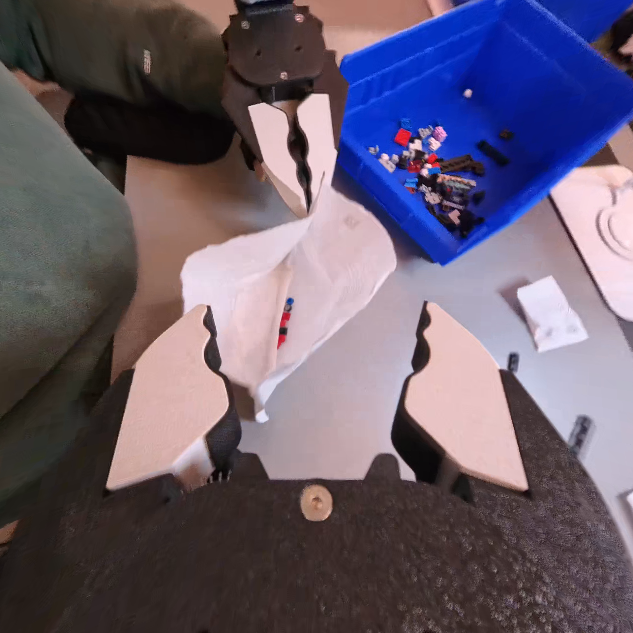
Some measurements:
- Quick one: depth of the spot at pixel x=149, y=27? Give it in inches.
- roughly 9.8 in
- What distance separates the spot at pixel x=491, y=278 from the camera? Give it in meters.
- roughly 0.319 m
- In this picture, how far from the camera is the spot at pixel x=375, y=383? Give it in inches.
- roughly 10.4 in
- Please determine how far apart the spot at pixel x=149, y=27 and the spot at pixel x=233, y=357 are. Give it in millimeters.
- roughly 321 mm
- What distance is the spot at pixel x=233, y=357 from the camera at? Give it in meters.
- roughly 0.179 m
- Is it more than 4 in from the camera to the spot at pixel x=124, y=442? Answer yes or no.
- no
